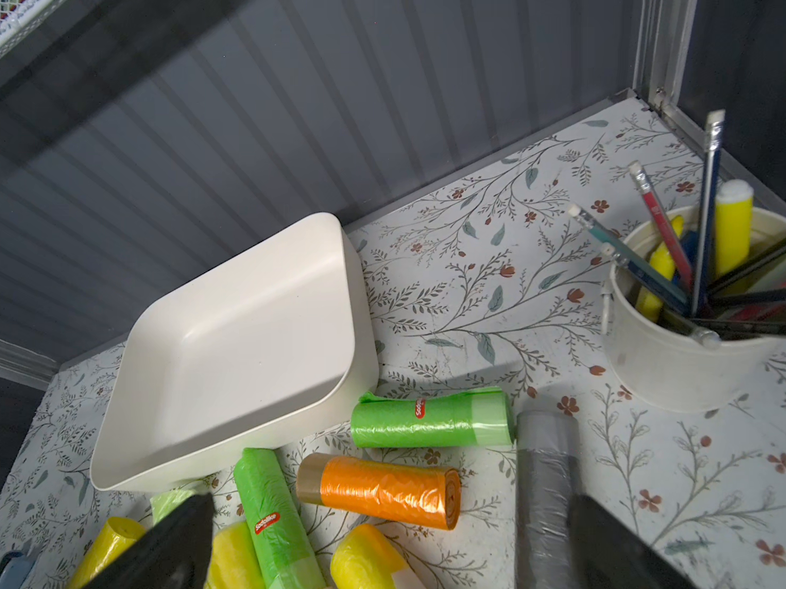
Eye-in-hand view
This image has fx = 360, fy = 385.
depth reading for the orange roll seen at (x=385, y=490) (millimetres): 297
estimated depth of the grey roll seen at (x=545, y=495) (millimetres): 254
the orange roll seen at (x=385, y=490) end-to-end length (millimetres): 149
